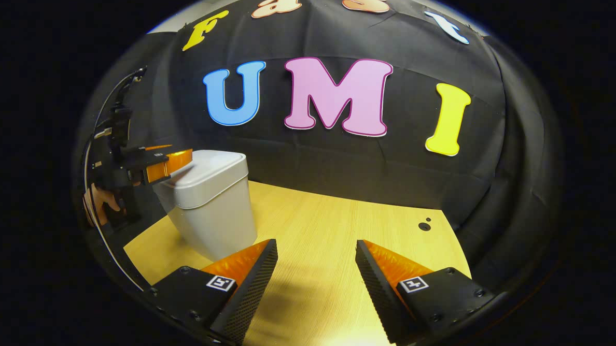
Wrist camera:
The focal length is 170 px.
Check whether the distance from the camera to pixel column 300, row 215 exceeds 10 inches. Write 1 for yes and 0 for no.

1

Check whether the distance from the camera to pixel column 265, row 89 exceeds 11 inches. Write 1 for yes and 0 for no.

1

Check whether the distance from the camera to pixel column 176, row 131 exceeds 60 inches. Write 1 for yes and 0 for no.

0

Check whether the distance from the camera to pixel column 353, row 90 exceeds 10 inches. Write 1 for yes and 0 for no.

1

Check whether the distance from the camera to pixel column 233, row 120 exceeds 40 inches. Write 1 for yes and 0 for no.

0

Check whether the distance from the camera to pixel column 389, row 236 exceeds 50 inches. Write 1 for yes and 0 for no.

0

